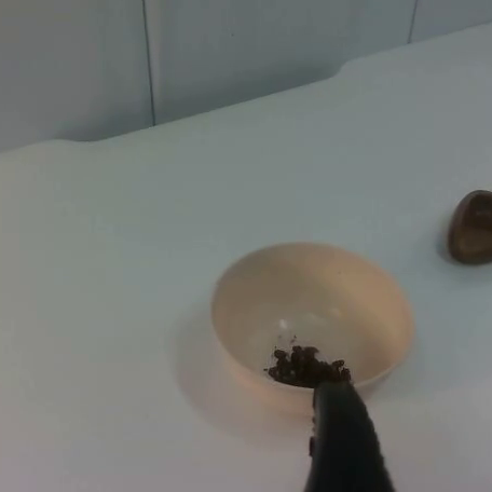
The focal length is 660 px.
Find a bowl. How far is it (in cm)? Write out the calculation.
Position in the image: (306, 295)
Opposite edges: (225, 351), (402, 293)
Size in pixels = sqrt((402 - 225)^2 + (351 - 293)^2) = 186 px
True size ≈ 14.1 cm
Depth = focal length * true size / size in pixels = 660 * 14.1 / 186 = 50.0 cm
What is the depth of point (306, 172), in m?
0.726
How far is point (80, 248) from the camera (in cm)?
63.2
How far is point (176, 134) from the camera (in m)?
0.785
